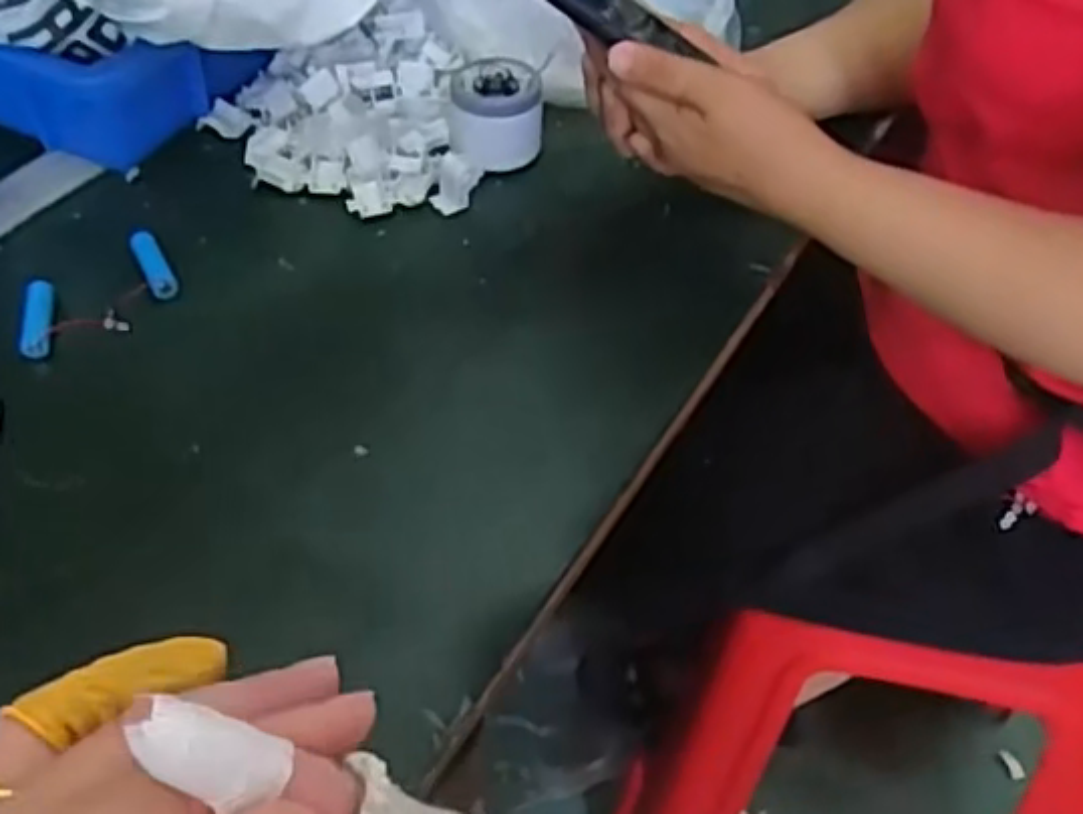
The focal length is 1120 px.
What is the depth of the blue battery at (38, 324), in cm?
59.0
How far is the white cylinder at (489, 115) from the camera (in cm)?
71.4
